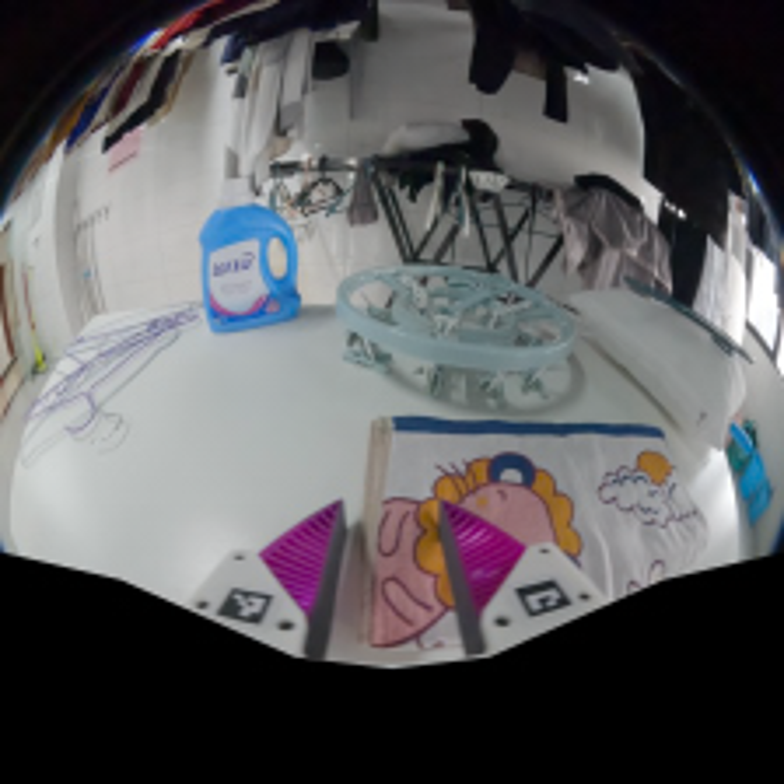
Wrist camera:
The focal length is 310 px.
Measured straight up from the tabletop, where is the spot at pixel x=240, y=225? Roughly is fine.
It's 159 mm up.
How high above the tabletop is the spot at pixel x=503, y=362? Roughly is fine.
It's 59 mm up.
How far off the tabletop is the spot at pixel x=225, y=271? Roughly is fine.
Its height is 95 mm.
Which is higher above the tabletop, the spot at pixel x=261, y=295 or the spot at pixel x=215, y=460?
The spot at pixel x=261, y=295 is higher.
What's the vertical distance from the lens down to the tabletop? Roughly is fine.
The camera is at 196 mm.
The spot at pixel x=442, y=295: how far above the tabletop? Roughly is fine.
It's 45 mm up.
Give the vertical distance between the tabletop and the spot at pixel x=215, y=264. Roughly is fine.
It's 107 mm up.
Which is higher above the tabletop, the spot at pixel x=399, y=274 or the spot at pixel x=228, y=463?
It's the spot at pixel x=399, y=274.
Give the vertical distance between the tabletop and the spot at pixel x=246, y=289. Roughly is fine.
Its height is 62 mm.
